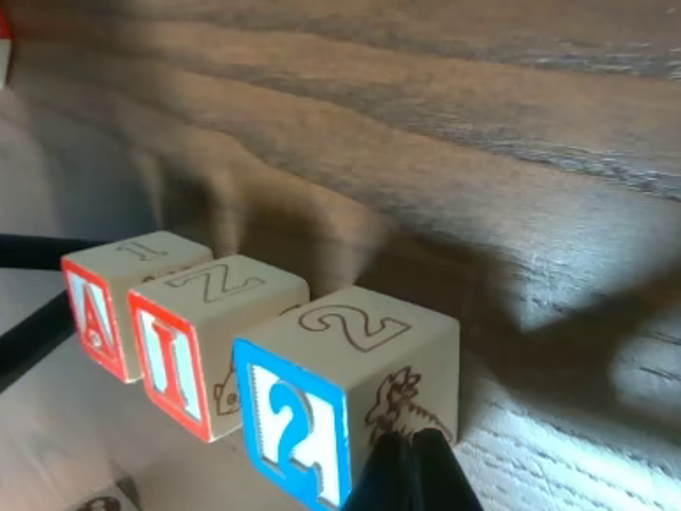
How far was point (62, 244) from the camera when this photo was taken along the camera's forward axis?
184 millimetres

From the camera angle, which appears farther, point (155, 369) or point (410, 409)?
point (155, 369)

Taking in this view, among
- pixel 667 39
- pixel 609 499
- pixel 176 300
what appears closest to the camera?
pixel 667 39

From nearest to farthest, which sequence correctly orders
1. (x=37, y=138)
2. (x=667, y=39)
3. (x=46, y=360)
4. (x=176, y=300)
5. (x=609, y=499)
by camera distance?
(x=667, y=39), (x=609, y=499), (x=176, y=300), (x=37, y=138), (x=46, y=360)

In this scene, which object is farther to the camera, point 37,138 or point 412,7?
point 37,138

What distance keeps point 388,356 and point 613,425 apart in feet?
0.124

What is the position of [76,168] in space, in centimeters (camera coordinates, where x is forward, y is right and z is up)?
(22.0, -9.5, 3.2)

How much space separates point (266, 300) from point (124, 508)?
0.721ft

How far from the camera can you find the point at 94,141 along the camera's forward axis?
203mm

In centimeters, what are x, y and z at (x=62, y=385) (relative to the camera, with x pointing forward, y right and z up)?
(32.4, -14.9, -7.0)

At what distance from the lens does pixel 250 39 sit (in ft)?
0.416

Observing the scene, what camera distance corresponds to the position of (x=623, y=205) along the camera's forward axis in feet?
0.251

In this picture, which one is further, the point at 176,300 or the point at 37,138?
the point at 37,138

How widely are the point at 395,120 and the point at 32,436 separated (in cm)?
42.6

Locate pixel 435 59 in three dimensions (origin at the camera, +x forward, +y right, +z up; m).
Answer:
(0.093, 0.016, 0.032)

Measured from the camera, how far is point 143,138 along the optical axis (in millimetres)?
175

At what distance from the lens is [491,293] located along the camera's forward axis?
97mm

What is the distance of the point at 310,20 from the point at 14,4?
0.159 meters

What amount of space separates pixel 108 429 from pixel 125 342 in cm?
16.2

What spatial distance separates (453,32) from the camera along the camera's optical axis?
0.089 m

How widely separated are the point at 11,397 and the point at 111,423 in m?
0.208

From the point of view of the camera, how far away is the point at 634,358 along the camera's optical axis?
8.1 cm

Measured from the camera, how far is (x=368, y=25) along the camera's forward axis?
10.2 cm
